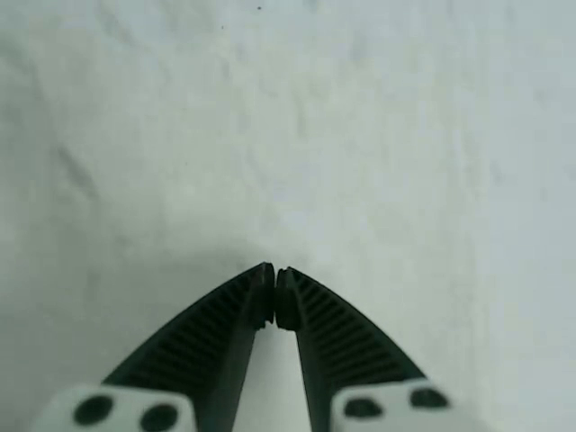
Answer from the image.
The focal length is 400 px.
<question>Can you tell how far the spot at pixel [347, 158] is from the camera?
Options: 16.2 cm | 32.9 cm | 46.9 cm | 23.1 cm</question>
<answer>16.2 cm</answer>
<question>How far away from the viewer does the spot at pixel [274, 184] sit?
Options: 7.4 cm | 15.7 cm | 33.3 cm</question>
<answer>15.7 cm</answer>
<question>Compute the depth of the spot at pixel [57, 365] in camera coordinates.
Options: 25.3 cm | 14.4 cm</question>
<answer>14.4 cm</answer>
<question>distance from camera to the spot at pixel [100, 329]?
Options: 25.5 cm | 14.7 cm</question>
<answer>14.7 cm</answer>
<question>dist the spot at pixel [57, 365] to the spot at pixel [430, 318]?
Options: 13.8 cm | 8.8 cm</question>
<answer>13.8 cm</answer>
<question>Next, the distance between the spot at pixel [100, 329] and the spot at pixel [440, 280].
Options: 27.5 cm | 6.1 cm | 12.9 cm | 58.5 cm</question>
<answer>12.9 cm</answer>
